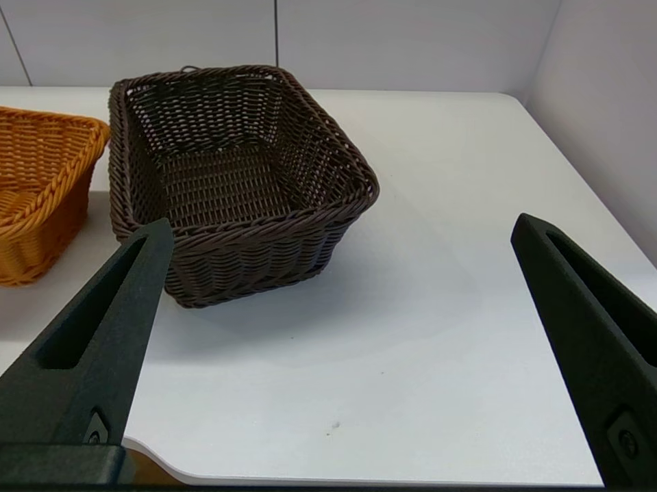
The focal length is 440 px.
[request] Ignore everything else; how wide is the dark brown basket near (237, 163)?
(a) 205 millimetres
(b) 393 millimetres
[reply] a
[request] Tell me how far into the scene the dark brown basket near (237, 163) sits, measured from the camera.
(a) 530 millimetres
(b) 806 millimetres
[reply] a
